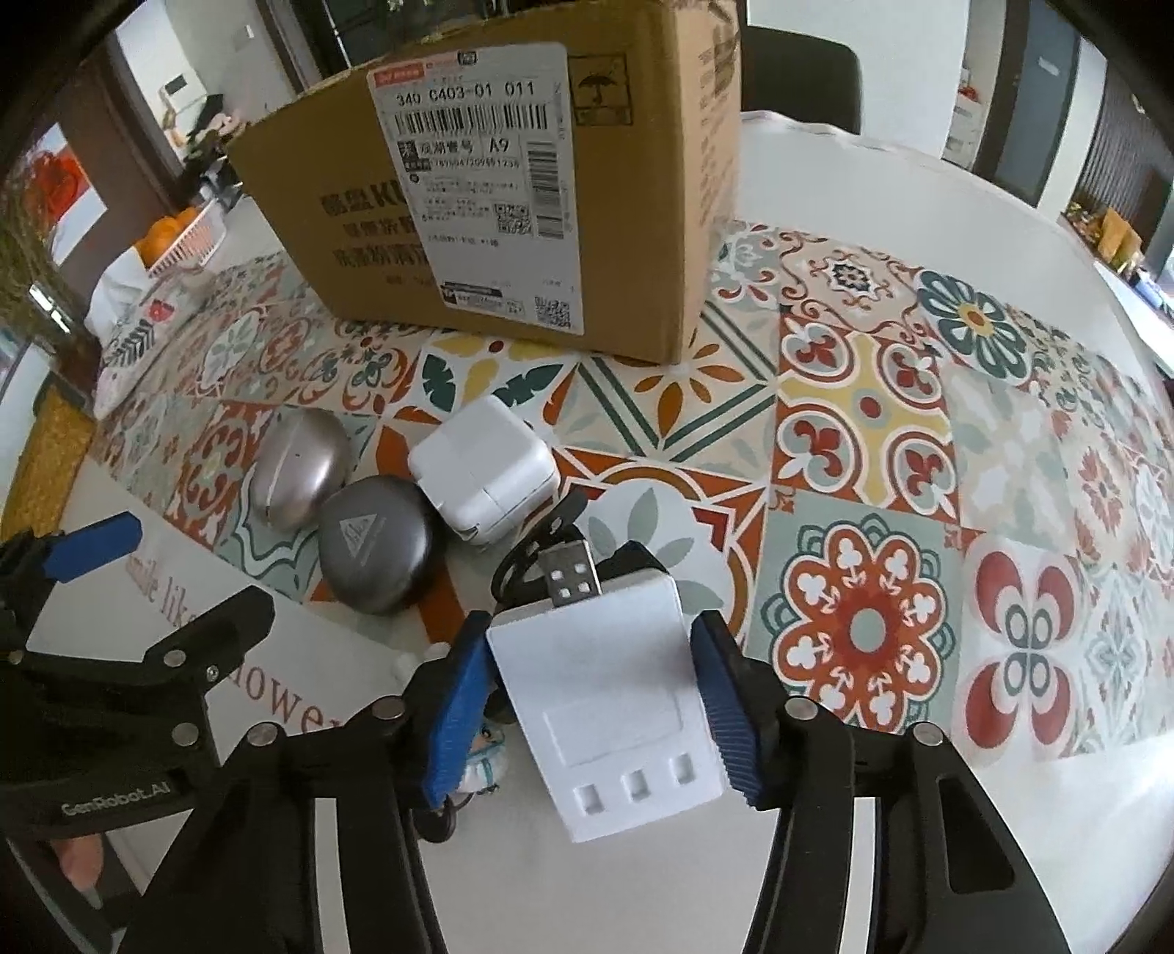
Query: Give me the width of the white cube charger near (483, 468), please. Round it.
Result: approximately 4cm
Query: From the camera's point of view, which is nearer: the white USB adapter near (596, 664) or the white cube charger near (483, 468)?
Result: the white USB adapter
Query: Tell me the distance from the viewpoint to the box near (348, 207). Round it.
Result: approximately 15cm
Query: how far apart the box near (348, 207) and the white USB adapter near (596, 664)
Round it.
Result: approximately 21cm
